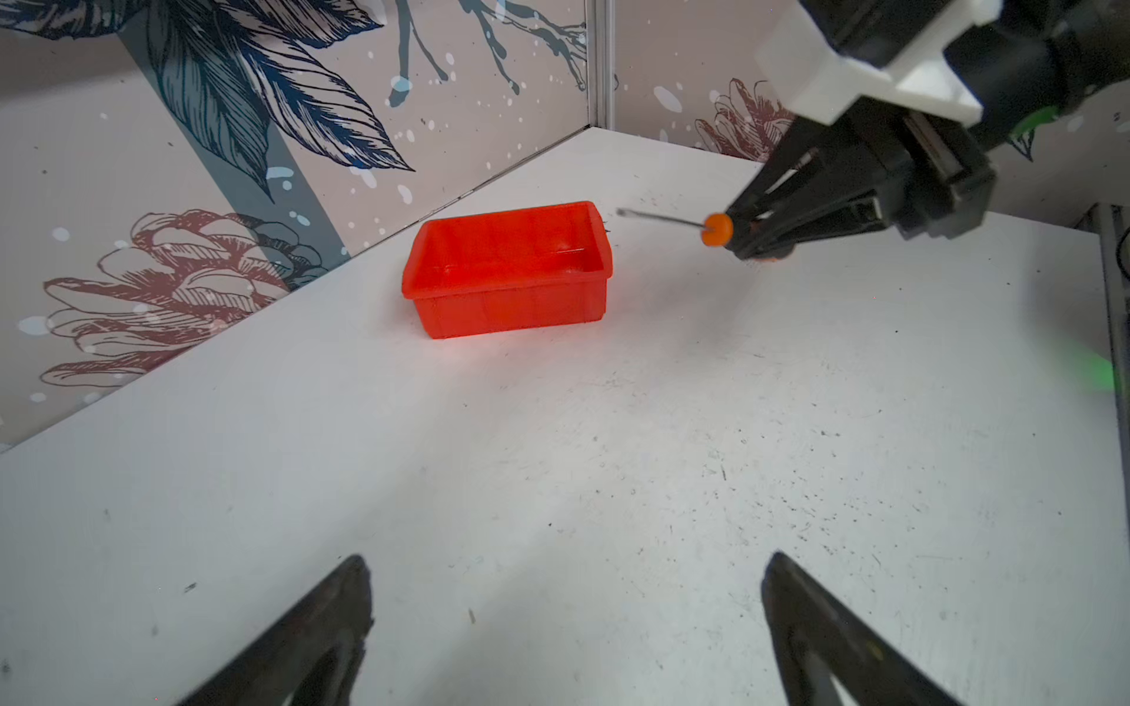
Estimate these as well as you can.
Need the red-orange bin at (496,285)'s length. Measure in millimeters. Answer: around 197 mm
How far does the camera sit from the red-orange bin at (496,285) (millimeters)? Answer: around 361 mm
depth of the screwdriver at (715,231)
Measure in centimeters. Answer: around 23.3 cm
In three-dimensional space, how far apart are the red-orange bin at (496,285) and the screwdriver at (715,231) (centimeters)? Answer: around 19.8 cm
